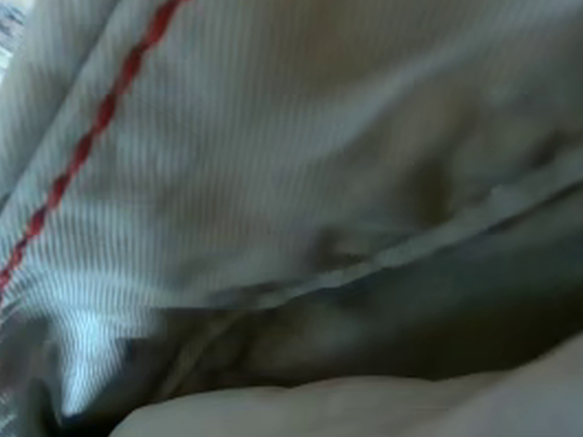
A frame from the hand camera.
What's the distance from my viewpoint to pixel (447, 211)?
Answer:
It's 86 millimetres away.
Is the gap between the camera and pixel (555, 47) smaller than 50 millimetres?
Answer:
no
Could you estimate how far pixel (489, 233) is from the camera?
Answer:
It's roughly 87 millimetres from the lens.
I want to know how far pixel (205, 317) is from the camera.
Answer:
94 millimetres, roughly.
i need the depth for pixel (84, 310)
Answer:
I'd estimate 90 millimetres.
